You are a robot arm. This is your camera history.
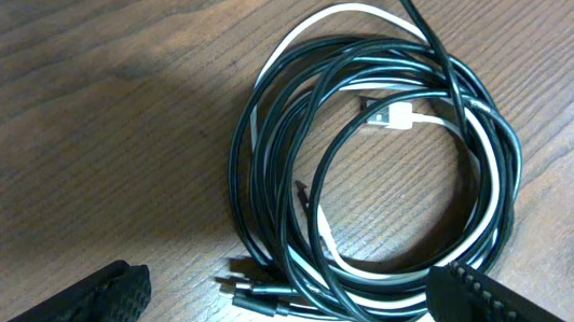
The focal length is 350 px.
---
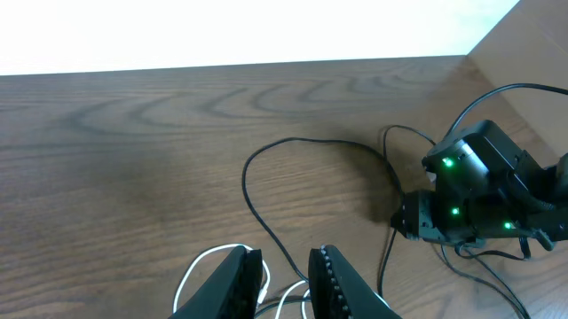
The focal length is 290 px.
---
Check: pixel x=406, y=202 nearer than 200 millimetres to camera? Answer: no
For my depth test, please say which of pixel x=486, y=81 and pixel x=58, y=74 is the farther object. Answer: pixel x=486, y=81
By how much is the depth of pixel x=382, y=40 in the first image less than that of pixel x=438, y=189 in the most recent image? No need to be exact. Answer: 203 millimetres
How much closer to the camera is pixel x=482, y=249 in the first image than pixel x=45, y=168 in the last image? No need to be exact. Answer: 203 millimetres
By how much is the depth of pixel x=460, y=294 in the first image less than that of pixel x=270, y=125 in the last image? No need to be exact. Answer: 438 millimetres
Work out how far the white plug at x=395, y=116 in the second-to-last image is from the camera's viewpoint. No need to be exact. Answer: 183 millimetres
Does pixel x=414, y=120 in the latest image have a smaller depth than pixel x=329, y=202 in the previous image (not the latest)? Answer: no
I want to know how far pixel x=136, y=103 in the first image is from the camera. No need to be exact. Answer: 166 millimetres
